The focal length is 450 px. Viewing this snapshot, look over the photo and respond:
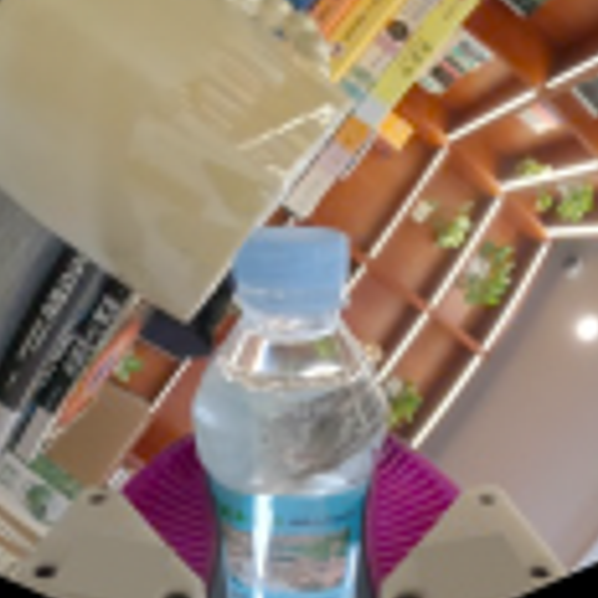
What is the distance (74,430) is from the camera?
0.952m

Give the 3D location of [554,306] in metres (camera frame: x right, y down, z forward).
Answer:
(1.472, 0.083, 2.308)

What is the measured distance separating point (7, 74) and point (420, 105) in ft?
8.564

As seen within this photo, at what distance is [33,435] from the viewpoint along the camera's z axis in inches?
11.58

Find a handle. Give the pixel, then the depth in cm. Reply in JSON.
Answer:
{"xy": [146, 95], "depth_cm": 8.2}

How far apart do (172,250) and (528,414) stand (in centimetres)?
235.6

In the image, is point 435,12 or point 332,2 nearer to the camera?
point 332,2

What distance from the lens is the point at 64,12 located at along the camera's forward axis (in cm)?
7.5

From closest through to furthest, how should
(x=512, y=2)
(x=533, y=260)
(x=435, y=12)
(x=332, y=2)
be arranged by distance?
(x=332, y=2) → (x=435, y=12) → (x=512, y=2) → (x=533, y=260)

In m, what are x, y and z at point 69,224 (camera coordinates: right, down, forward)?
(-0.057, -0.017, 0.100)

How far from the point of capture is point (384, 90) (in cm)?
26.5

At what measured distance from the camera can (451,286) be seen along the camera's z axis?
246.4cm

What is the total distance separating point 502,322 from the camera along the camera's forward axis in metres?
2.382

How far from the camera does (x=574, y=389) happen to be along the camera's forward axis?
6.026 ft

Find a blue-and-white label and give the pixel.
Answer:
(291, 554)

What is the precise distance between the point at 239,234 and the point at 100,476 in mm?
1110

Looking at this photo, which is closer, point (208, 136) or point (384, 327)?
point (208, 136)

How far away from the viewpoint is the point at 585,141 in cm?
143.8

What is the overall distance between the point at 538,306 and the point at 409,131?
1280 mm
